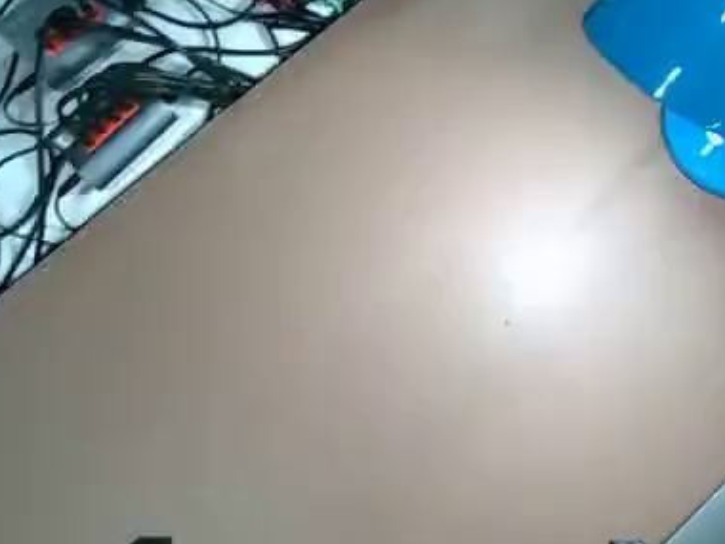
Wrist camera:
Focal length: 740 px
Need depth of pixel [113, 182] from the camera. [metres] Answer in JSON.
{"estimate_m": 0.662}
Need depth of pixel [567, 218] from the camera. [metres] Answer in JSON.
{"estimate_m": 0.607}
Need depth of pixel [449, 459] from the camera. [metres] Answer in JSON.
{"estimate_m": 0.580}
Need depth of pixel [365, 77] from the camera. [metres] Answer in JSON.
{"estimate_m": 0.650}
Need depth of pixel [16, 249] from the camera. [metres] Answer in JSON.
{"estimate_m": 0.660}
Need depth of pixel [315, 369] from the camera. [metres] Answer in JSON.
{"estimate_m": 0.606}
